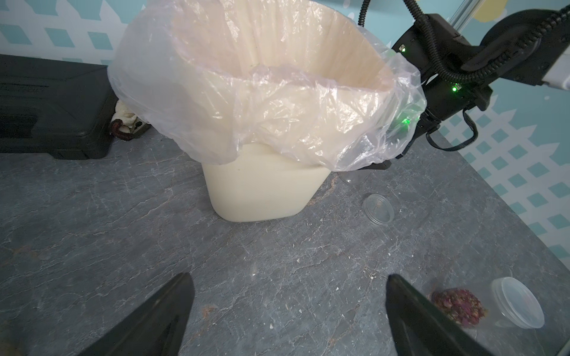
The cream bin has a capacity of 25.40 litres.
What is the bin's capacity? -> 25.40 litres
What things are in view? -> A cream bin with a clear plastic liner, a black case, a black robot arm with green lights, a clear round disc, and a clear container with dark reddish contents.
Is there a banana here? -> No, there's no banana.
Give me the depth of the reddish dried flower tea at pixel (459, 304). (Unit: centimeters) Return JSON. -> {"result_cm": 31.3}
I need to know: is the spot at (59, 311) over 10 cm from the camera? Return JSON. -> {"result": true}
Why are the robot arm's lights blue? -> They're not blue; they're green.
